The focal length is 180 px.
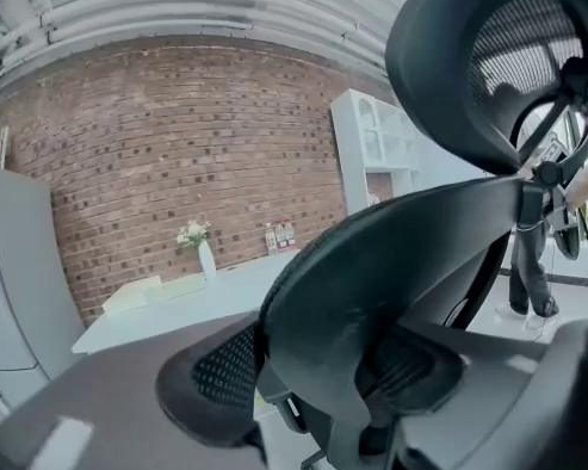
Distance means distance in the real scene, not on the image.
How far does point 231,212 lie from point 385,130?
155.3 centimetres

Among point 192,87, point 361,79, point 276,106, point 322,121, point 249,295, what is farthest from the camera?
point 361,79

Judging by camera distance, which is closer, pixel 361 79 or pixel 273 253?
pixel 273 253

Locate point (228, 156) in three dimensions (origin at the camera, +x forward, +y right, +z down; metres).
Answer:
(1.147, -0.454, -0.524)

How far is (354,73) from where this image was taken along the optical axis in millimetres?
1560

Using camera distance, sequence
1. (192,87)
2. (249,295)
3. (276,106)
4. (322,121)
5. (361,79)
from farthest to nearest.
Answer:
(361,79) → (322,121) → (276,106) → (192,87) → (249,295)

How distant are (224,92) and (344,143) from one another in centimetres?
102.2

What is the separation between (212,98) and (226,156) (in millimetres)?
455

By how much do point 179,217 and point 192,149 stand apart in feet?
1.451

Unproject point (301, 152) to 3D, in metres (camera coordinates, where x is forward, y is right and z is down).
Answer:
(1.376, 0.047, -0.672)

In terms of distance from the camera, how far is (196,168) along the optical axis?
1.070 metres

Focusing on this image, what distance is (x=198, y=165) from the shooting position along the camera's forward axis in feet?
3.517

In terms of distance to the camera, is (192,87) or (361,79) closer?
(192,87)

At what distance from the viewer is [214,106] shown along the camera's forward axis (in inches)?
41.67

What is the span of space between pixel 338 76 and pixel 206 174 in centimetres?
165.8

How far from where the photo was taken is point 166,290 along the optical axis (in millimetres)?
898

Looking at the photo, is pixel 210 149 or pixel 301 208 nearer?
pixel 210 149

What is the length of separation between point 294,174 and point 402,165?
113.8 centimetres

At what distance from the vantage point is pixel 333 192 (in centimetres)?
154.3

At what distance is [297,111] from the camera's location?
1325mm

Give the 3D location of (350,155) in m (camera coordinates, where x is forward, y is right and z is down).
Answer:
(1.361, 0.453, -0.661)

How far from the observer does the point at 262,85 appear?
1177mm

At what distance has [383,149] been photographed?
1.347m
